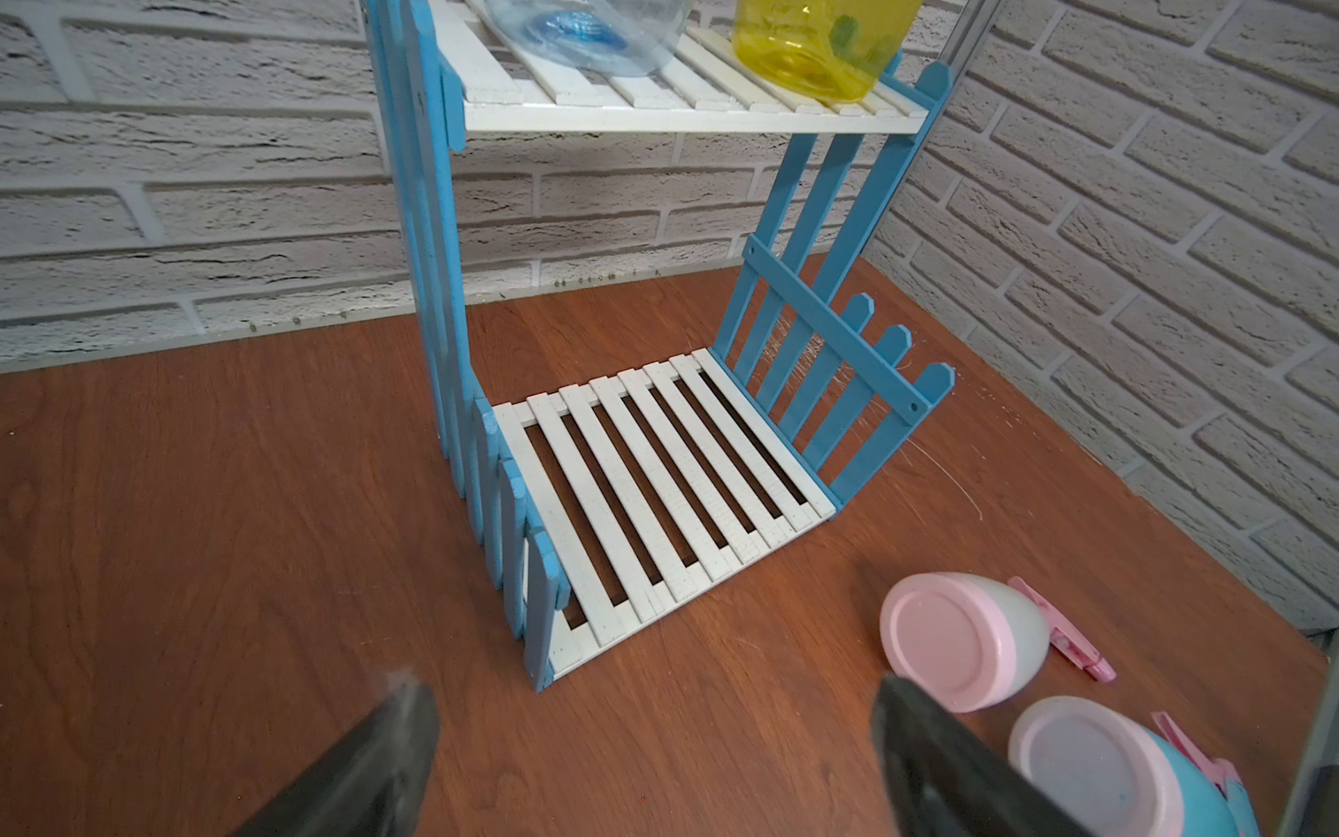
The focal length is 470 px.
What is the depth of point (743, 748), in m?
0.308
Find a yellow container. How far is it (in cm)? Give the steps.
Position in the image: (816, 44)
Edge pixels: (736, 50), (896, 50)
Size in the image = 896 - 736 = 160 px
True size: about 8.2 cm
Depth = focal length * true size / size in the image = 470 * 8.2 / 160 = 24.1 cm
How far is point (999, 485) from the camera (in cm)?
51.4
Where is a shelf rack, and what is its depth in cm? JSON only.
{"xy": [718, 457], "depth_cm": 42.8}
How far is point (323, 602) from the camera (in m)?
0.306
